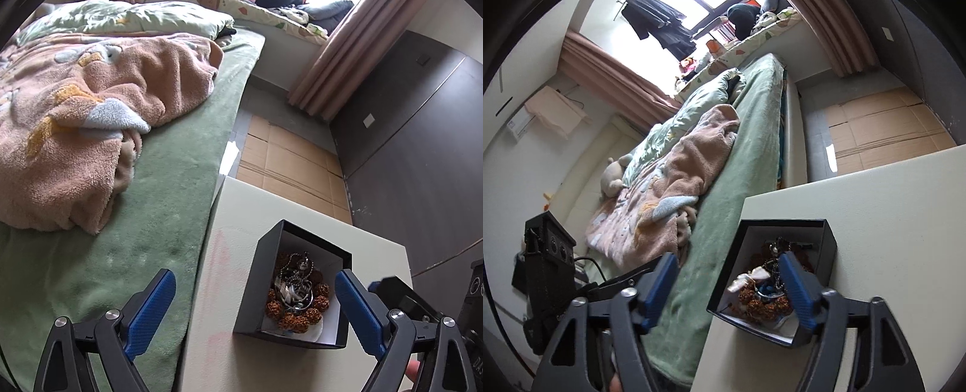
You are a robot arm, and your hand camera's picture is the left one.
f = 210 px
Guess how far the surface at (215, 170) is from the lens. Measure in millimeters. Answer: 296
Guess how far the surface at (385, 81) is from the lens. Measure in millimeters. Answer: 1017
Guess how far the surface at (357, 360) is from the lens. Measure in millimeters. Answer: 190
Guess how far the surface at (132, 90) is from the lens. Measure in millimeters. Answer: 237
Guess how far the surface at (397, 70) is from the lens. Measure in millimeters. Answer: 905
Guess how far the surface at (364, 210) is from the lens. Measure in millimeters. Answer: 971
